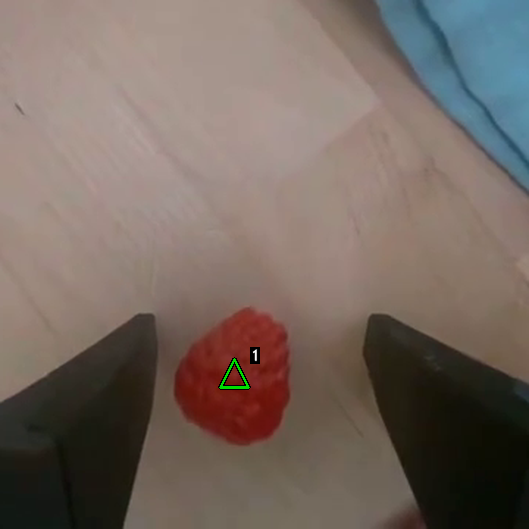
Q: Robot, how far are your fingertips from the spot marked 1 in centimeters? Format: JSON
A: {"value_cm": 2.5}
